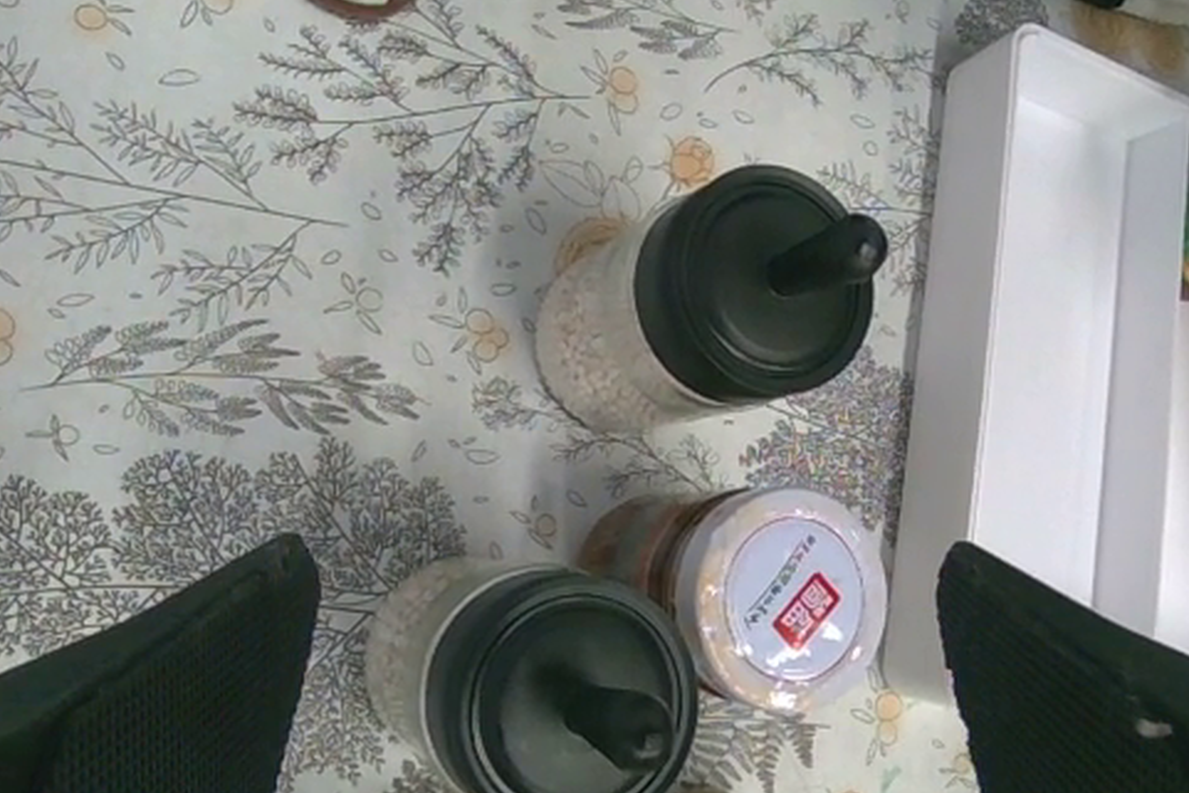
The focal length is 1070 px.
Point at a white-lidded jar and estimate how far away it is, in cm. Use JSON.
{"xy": [752, 559], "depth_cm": 28.3}
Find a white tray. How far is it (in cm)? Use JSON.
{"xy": [1160, 448], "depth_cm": 44.8}
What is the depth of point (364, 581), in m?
0.335
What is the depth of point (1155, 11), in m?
0.488
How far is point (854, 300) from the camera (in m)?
0.285
